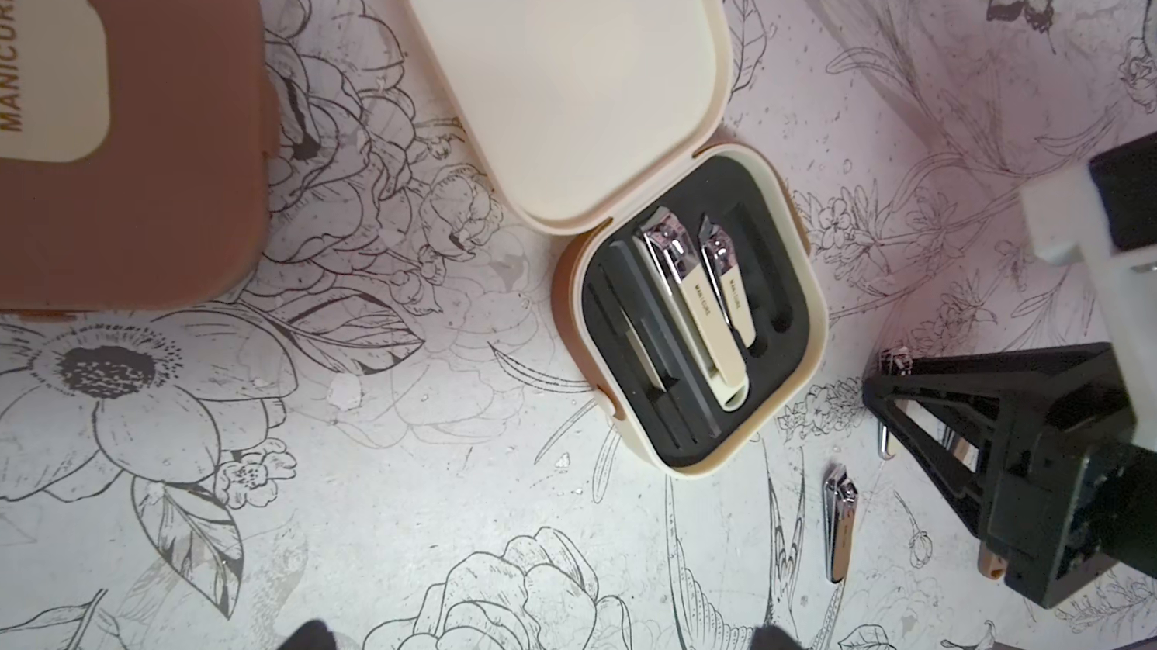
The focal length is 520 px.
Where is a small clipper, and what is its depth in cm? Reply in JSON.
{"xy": [718, 249], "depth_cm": 21.3}
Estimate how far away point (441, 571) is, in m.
0.199
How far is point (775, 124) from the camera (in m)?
0.235
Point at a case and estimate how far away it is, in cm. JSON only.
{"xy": [562, 1], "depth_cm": 18.2}
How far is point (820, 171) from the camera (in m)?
0.247
